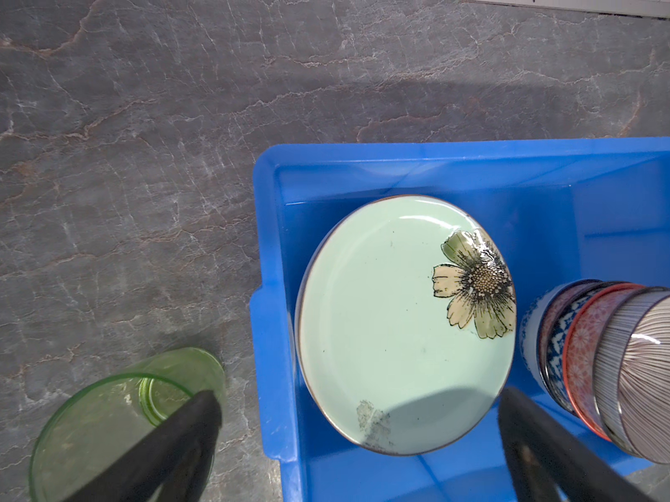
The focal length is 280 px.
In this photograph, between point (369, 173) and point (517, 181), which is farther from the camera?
point (517, 181)

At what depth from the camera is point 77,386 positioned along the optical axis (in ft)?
0.769

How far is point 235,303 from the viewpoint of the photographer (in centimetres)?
25.5

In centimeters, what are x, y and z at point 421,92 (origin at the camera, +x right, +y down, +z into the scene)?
(9.2, -15.7, 29.3)

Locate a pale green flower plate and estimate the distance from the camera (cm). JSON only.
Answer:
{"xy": [398, 331], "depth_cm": 24.2}

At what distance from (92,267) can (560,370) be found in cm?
38.0

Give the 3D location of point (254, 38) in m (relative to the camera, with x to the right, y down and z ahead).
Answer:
(-0.074, -0.185, 0.265)

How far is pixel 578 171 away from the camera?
25.8cm

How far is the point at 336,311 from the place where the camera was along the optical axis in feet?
0.736

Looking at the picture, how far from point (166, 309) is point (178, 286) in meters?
0.019

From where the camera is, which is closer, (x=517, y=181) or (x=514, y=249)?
(x=517, y=181)

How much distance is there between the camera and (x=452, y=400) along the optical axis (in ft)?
0.807

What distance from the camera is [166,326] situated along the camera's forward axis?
24.5 cm

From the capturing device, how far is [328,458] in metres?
0.251

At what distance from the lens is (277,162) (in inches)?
6.58

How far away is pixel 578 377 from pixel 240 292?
274 mm

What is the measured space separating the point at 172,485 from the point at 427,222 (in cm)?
22.2

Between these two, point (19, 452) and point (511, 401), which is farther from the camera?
point (19, 452)

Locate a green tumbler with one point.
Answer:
(119, 413)
